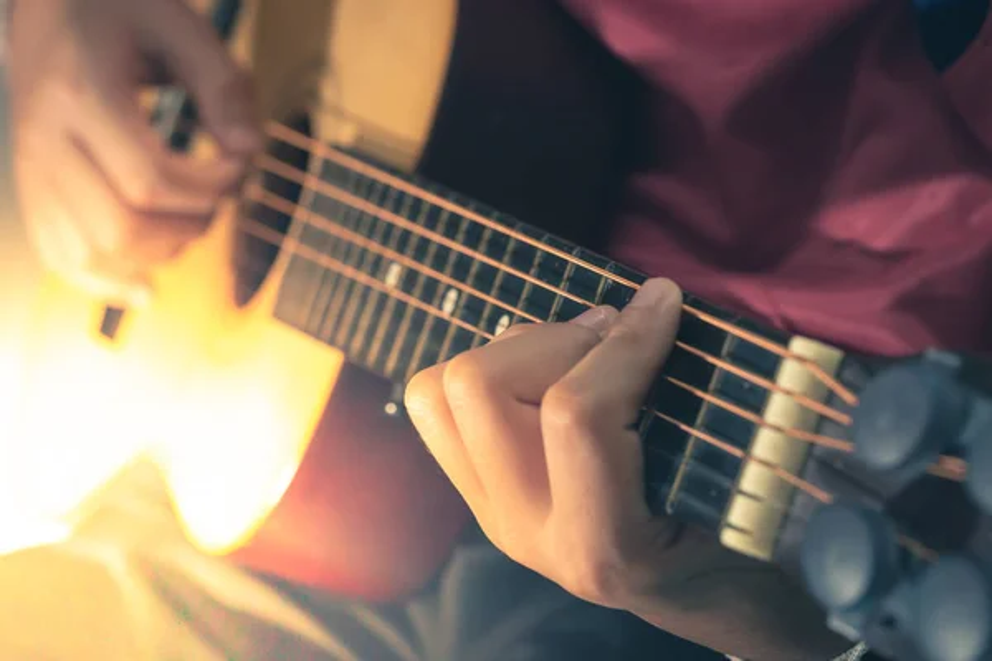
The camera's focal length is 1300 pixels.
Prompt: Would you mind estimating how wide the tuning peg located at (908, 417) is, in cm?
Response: 2.2 cm

